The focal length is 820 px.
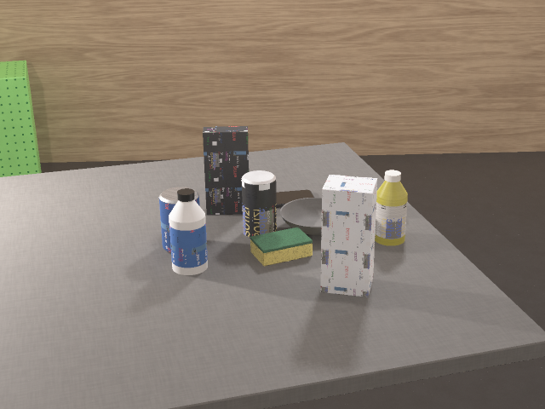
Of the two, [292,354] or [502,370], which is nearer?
[292,354]

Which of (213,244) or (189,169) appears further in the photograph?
(189,169)

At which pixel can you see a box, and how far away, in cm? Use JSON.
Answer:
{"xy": [225, 168], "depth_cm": 165.7}

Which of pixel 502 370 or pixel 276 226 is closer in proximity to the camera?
pixel 276 226

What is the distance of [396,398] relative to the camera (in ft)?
8.008

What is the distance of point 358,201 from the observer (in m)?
1.317

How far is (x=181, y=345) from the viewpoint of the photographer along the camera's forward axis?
49.54 inches

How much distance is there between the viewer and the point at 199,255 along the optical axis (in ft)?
4.773

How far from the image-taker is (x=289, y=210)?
1656mm

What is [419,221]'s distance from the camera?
1660mm

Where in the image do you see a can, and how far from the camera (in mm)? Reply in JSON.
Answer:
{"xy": [259, 203], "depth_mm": 1553}

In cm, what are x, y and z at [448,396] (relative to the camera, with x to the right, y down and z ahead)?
(52.8, 57.6, 244.5)

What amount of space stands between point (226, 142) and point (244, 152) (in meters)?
0.042

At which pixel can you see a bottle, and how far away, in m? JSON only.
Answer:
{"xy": [391, 210], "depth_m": 1.530}

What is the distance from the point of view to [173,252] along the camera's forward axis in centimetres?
145.9

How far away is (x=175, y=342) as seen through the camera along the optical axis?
1.265 meters

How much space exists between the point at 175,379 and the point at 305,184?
76.0 cm

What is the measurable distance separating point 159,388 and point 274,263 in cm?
40.2

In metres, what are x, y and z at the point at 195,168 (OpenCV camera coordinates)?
(-0.183, -0.086, 1.945)

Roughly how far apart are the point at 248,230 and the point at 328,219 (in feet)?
0.921
